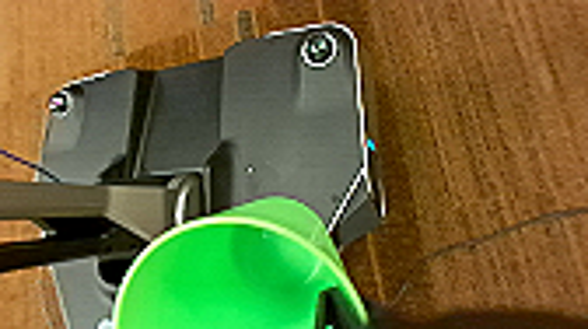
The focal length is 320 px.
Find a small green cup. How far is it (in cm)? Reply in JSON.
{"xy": [236, 271], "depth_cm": 18.0}
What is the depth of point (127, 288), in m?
0.134
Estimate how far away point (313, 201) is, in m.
0.450
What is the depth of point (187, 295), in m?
0.158
